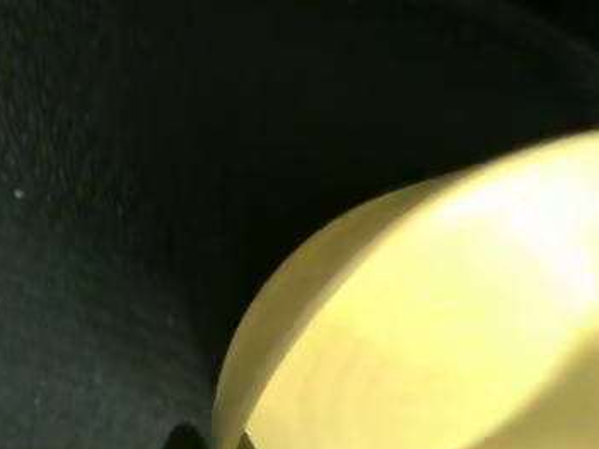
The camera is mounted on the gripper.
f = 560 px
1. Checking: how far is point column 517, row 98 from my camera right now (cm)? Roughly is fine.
Somewhere near 13 cm.
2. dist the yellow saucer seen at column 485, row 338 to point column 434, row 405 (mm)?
Looks like 19 mm.
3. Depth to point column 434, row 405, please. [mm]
Roughly 131 mm from the viewpoint.
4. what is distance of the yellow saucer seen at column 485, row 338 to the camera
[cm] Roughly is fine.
Looks like 13 cm.
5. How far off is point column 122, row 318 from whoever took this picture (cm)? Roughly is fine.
I'd say 12 cm.
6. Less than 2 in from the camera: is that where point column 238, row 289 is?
no
